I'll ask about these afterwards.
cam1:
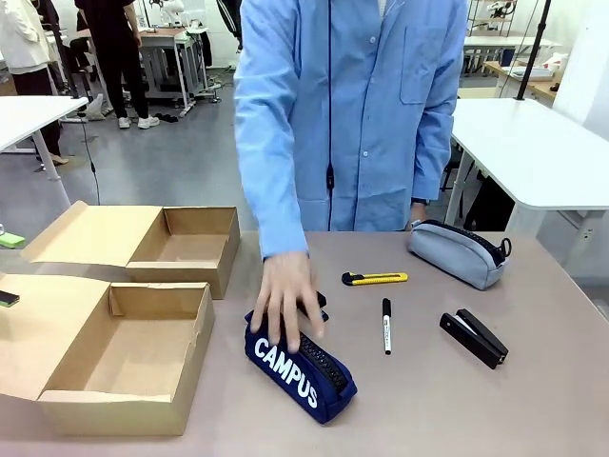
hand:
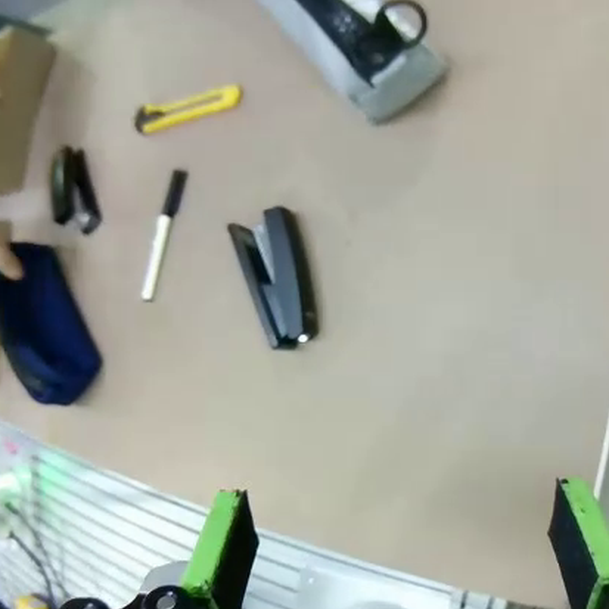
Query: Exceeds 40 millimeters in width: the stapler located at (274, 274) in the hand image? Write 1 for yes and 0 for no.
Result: 1
